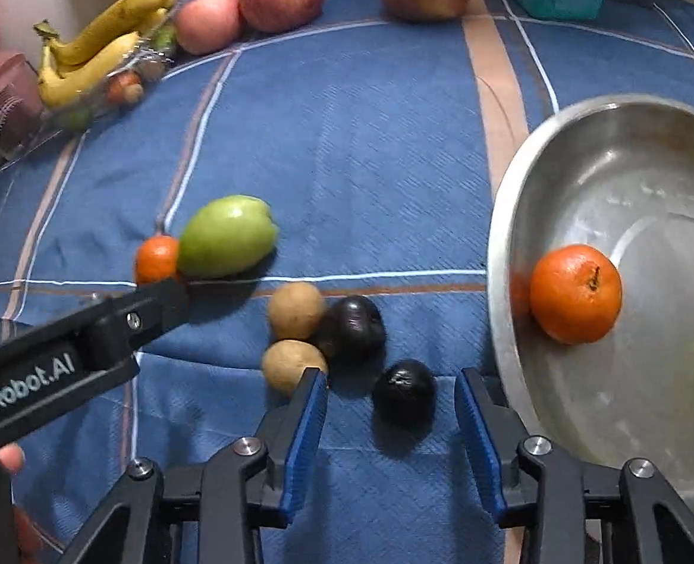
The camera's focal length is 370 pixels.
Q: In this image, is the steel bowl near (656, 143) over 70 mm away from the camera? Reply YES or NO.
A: YES
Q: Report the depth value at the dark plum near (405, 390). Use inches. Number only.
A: 5.0
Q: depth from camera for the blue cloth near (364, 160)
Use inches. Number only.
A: 7.4
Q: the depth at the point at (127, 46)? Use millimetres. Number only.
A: 250
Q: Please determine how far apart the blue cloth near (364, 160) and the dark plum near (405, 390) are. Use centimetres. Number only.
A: 12.1
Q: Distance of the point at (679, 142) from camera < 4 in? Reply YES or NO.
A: NO
